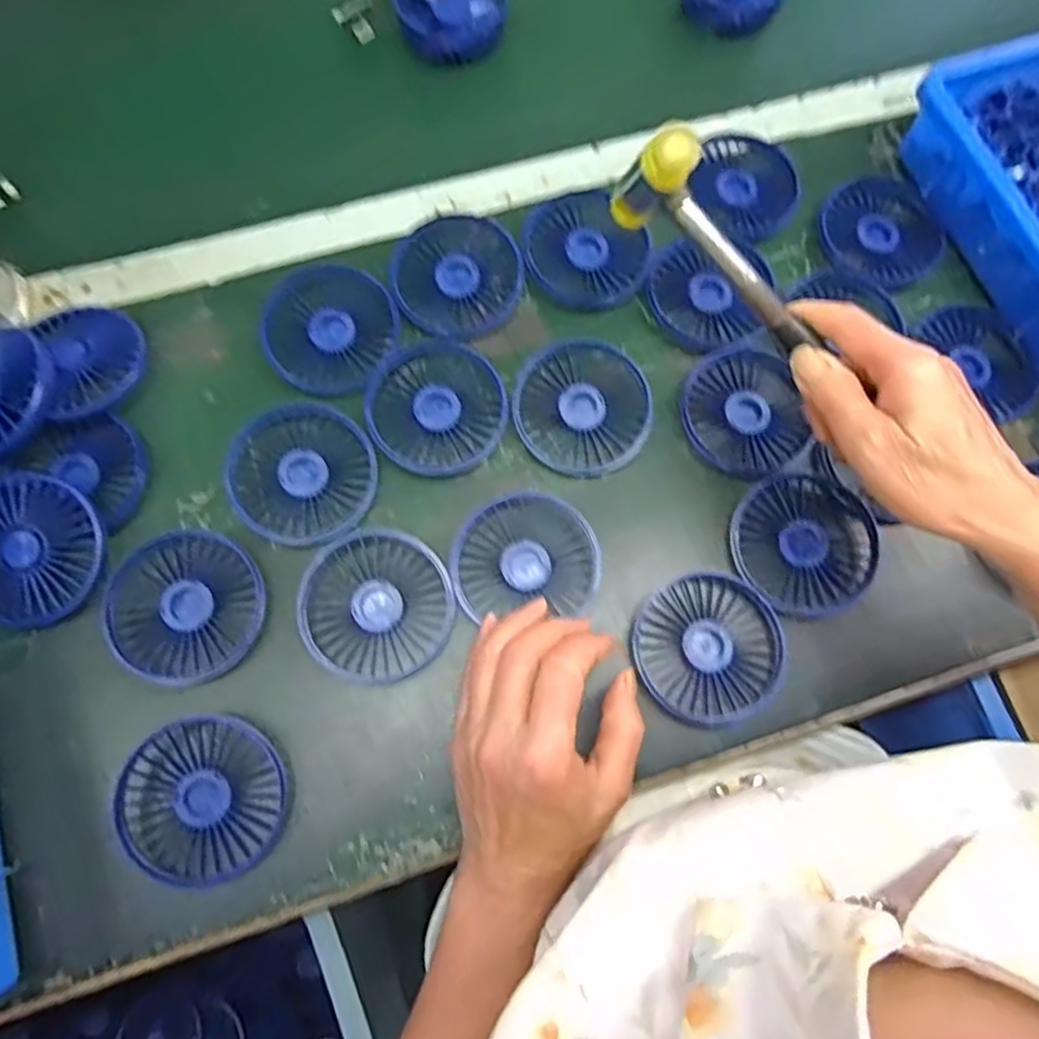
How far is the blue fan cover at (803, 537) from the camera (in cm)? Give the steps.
Edges: (728, 543), (879, 543)
Physical size ≈ 9.5 cm
Size in the image = 879 - 728 = 151 px
Focal length ≈ 710 px
Distance = focal length · physical size / size in the image = 710 · 9.5 / 151 = 44.7 cm
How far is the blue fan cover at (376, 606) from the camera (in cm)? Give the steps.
Edges: (296, 608), (456, 608)
Physical size ≈ 9.4 cm
Size in the image = 456 - 296 = 160 px
Distance = focal length · physical size / size in the image = 710 · 9.4 / 160 = 41.7 cm
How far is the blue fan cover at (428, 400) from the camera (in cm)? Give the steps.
Edges: (364, 408), (509, 408)
Physical size ≈ 9.4 cm
Size in the image = 509 - 364 = 145 px
Distance = focal length · physical size / size in the image = 710 · 9.4 / 145 = 46.0 cm
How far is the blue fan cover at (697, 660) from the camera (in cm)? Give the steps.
Edges: (629, 650), (785, 650)
Physical size ≈ 9.4 cm
Size in the image = 785 - 629 = 156 px
Distance = focal length · physical size / size in the image = 710 · 9.4 / 156 = 42.8 cm
